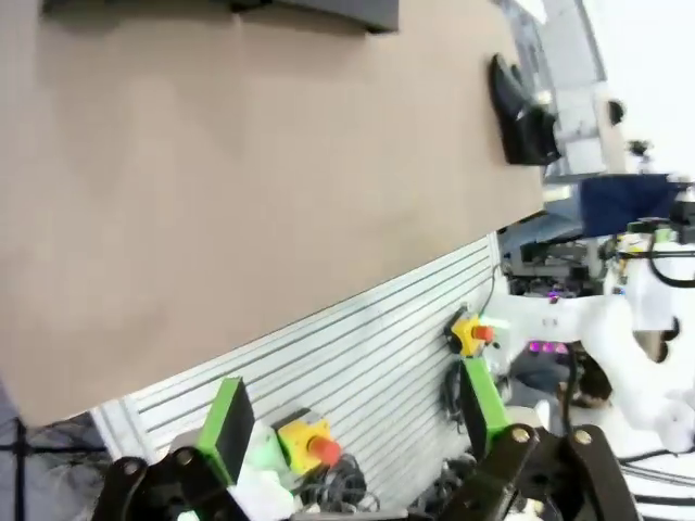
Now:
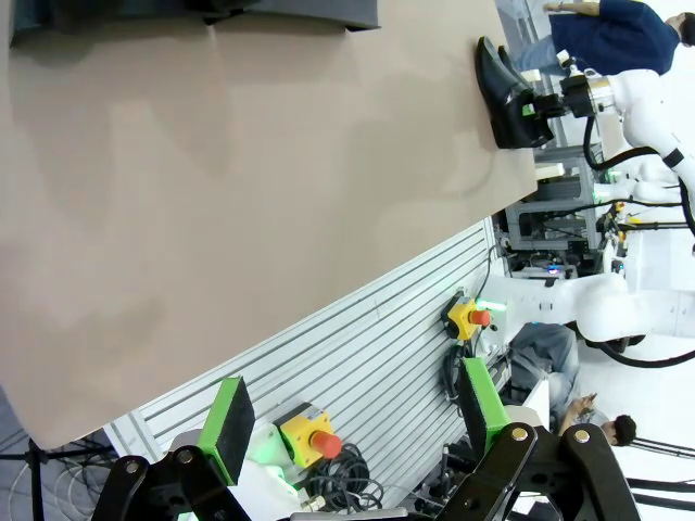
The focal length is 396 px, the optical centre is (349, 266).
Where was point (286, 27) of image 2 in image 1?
[309, 25]
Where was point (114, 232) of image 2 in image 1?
[126, 206]
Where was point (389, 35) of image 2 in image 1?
[407, 43]
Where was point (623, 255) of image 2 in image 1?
[624, 283]
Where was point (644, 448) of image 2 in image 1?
[638, 476]
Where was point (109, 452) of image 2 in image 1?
[99, 453]
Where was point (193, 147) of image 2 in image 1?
[213, 129]
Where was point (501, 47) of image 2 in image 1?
[513, 65]
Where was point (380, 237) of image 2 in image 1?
[391, 239]
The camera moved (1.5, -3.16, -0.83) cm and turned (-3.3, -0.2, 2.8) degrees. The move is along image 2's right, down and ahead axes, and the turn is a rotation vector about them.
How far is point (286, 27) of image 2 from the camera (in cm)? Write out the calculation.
In image 1: (309, 25)
Lens distortion: too large to triangulate
Depth by eye ≈ 44.3 cm
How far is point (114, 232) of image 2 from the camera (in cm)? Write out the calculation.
In image 1: (126, 206)
Lens distortion: too large to triangulate
Depth by eye ≈ 32.2 cm
